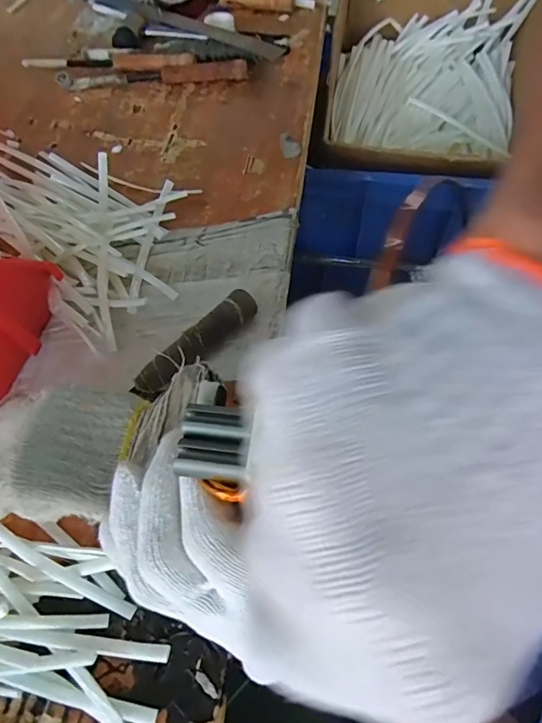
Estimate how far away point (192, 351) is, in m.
0.386
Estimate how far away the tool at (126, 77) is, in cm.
63.7
